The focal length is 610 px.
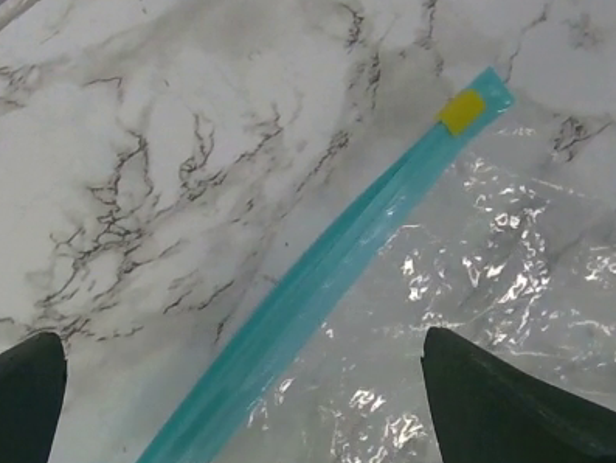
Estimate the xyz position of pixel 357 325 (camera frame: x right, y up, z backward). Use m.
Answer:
(0.019, -0.037, -0.241)

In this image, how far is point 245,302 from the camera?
0.786 feet

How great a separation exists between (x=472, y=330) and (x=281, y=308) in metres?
0.076

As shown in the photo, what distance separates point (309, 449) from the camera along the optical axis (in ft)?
0.762

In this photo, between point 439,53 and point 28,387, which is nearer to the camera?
point 28,387

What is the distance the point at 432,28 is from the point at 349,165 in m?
0.068

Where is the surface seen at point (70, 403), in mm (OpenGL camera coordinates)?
(-93, -67, -229)

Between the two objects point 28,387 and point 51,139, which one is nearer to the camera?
point 28,387

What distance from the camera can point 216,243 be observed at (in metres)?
0.242

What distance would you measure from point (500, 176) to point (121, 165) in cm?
15.4

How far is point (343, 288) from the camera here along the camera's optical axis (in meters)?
0.241

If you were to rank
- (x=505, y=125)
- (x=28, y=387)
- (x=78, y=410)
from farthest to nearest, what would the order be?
(x=505, y=125)
(x=78, y=410)
(x=28, y=387)

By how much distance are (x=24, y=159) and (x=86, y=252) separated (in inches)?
1.84

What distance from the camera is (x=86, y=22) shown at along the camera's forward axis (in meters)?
0.253

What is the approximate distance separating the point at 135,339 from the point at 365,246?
97 mm

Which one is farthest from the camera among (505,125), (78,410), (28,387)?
(505,125)

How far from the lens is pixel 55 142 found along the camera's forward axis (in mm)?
245

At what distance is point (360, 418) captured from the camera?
0.235 metres

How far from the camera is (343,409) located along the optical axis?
23.5 cm

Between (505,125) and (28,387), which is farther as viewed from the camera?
(505,125)

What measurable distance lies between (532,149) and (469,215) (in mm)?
38

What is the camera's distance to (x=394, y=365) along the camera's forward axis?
0.239 meters

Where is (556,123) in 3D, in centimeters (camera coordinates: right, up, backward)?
(10.1, 4.4, -25.9)
